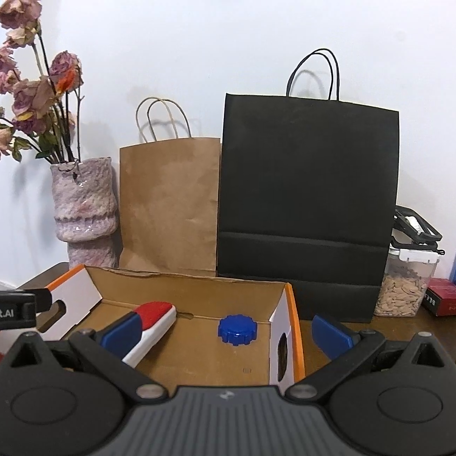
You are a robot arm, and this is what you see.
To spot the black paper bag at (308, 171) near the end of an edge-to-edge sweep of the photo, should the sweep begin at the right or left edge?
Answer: left
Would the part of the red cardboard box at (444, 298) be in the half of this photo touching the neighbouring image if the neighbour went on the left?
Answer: no
